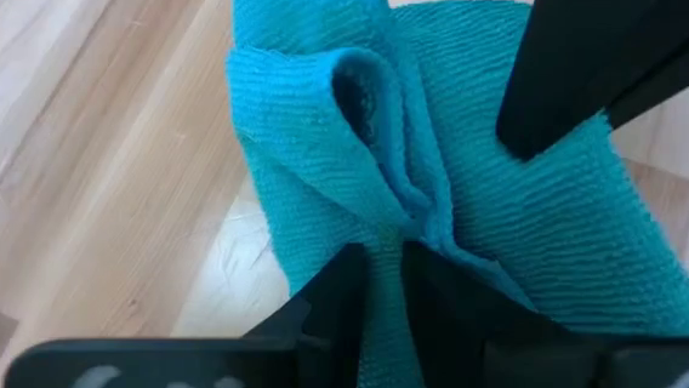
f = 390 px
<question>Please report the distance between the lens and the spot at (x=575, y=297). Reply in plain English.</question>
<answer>That's 3.6 in.</answer>
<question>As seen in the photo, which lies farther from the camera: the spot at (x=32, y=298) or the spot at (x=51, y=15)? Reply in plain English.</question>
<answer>Farther: the spot at (x=51, y=15)</answer>
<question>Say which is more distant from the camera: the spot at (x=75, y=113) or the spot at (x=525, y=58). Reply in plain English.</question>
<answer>Looks like the spot at (x=75, y=113).</answer>
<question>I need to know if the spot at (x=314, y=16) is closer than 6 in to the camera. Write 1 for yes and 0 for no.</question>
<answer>1</answer>
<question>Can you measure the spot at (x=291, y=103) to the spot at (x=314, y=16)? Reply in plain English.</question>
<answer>Roughly 0.9 in.</answer>
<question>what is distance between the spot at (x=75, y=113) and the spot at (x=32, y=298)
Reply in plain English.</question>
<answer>About 2.4 in, straight-line.</answer>
